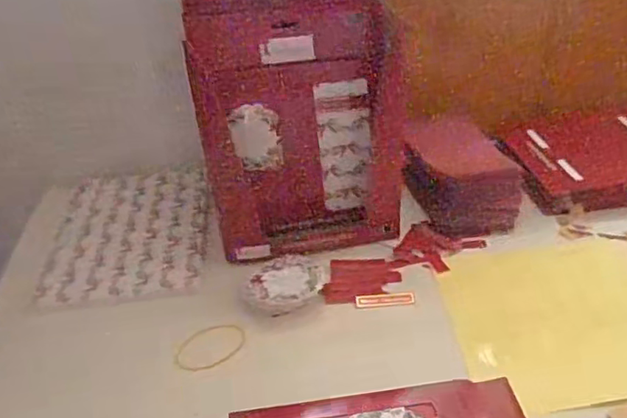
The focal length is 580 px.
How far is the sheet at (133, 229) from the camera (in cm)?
70.7
